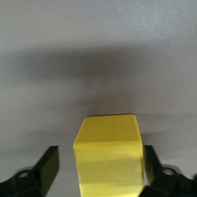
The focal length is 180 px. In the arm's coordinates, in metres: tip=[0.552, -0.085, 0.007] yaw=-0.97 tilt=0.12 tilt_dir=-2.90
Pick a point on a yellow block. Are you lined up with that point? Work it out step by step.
Yellow block: at (109, 157)
Going straight down, the gripper lands at: (101, 151)
Error right in the image ≈ 0.008 m
Error up in the image ≈ 0.012 m, ignoring height (the point only appears below the landing spot because of the viewpoint)
Image right, in the arm's axes = (cos(yaw), sin(yaw)) = (cos(-0.97), sin(-0.97)) = (0.565, -0.825)
Image up, in the arm's axes = (-sin(yaw), cos(yaw)) = (0.825, 0.565)
Move = error right × image right + error up × image up = 0.008 × (0.565, -0.825) + 0.012 × (0.825, 0.565) = (0.014, 0.000) m
Goal = tip + move = (0.552, -0.085) + (0.014, 0.000) = (0.566, -0.085) m
Distance to move = √(0.014² + 0.000²) = 0.014 m
Lined up (within 0.02 m)? 0.014 < 0.02, so yes
